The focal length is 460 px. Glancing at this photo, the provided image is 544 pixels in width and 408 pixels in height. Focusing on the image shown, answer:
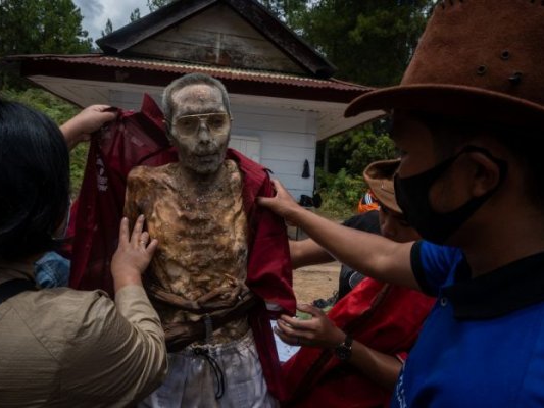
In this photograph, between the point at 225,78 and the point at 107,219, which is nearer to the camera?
the point at 107,219

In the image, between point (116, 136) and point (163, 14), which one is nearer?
point (116, 136)

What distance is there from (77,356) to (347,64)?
67.3 feet

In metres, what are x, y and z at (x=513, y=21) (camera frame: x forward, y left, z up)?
(0.92, -0.47, 0.36)

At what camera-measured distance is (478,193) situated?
3.36ft

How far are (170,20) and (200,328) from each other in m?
7.66

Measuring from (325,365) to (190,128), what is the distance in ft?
3.69

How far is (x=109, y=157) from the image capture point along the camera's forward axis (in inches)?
78.2

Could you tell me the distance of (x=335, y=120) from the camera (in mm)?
9367

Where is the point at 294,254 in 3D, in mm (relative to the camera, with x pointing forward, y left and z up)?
(2377, -114, -259)

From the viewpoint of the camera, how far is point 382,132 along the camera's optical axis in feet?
69.1

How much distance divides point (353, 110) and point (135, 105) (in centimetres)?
696

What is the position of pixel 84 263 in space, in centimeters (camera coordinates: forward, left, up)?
(192, 79, -25)

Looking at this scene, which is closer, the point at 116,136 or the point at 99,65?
the point at 116,136

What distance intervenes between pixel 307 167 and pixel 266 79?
6.09 ft

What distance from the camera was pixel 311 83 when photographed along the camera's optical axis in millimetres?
7360

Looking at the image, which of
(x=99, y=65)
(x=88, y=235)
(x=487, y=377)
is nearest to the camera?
(x=487, y=377)

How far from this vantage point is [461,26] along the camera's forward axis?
3.27ft

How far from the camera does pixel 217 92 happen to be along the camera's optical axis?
191cm

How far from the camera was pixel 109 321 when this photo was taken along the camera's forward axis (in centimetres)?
115

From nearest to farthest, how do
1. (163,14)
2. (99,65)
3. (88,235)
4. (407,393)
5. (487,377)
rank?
(487,377) → (407,393) → (88,235) → (99,65) → (163,14)

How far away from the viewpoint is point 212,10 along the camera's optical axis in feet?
28.1

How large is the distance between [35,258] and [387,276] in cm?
112
